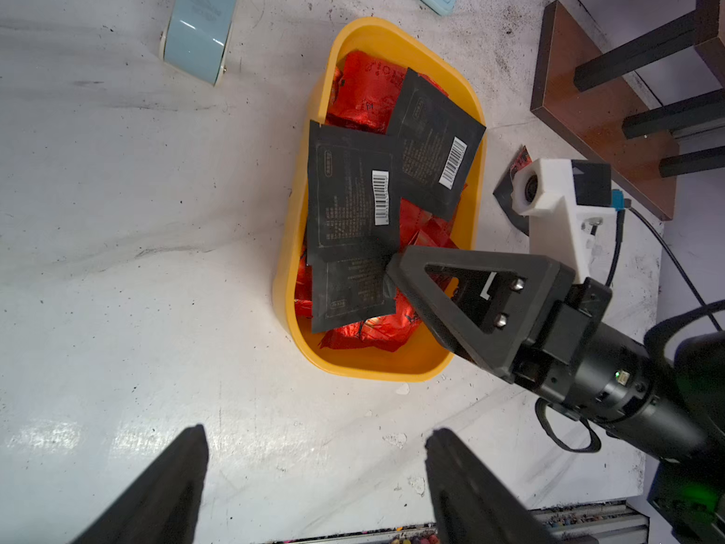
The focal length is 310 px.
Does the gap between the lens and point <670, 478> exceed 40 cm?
no
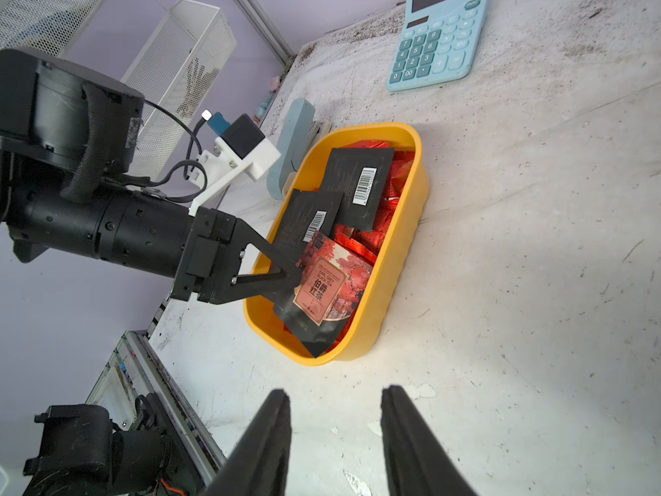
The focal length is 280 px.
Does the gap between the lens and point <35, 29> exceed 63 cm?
no
